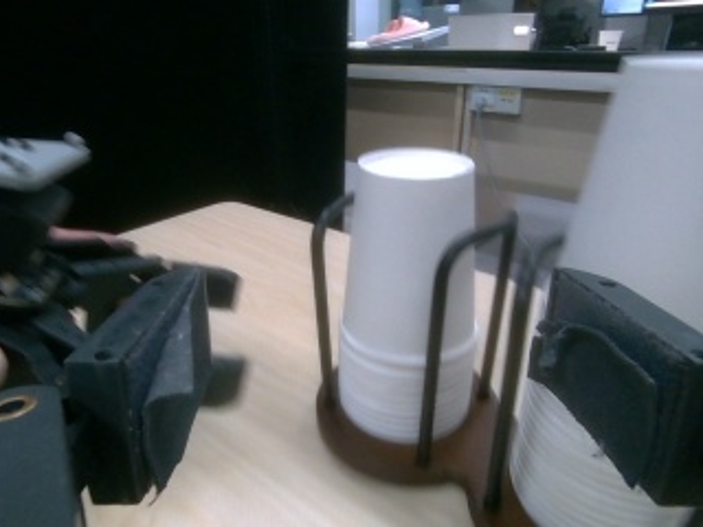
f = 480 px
Give me the range from the camera to point (308, 117). Round it.
Answer:
Around 1.54 metres.
Point (462, 62) and point (58, 165): which of them is farther from the lens?
Answer:
Point (462, 62).
Would you say point (600, 141) or point (387, 161) is farther from the camera?
Answer:
Point (387, 161).
Give the 3D distance separating point (308, 117) and point (273, 286). Round it.
Answer:
Around 1.22 metres.
